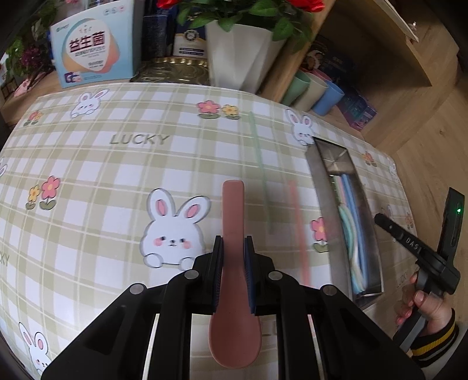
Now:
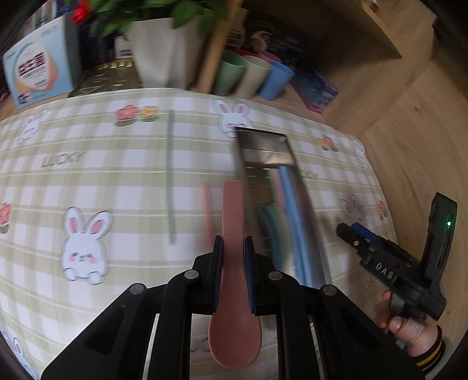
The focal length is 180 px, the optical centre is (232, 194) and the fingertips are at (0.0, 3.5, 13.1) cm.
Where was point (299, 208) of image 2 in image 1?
[357, 210]
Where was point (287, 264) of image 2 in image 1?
[354, 254]
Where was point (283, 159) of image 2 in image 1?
[343, 168]
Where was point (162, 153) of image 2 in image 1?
[251, 150]
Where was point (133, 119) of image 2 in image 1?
[217, 114]
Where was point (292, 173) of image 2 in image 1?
[351, 181]
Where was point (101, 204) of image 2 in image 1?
[195, 188]
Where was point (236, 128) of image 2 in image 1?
[313, 138]
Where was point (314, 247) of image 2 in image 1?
[367, 242]
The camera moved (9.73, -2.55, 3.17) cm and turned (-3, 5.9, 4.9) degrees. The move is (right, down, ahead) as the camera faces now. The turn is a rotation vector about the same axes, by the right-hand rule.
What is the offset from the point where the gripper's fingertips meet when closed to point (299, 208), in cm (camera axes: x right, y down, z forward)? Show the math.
Match in image 1: (357, 210)
Lens distortion: too large to triangulate
Depth ~ 24.9 cm
Right of the camera ~ 9.7 cm
Down from the camera ~ 2.1 cm
Offset = (right, down, depth) - fingertips = (9.7, 2.1, 24.9) - (0.0, 3.5, 13.1) = (9.7, -1.4, 11.8) cm
Between the fingers? no
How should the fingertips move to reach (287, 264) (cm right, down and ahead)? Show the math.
Match in image 1: (354, 254)
Lens distortion: too large to triangulate
Depth ~ 20.6 cm
Right of the camera ~ 6.9 cm
Down from the camera ~ 8.7 cm
Offset = (right, down, depth) - fingertips = (6.9, 8.7, 20.6) - (0.0, 3.5, 13.1) = (6.9, 5.2, 7.5) cm
Between the fingers? no
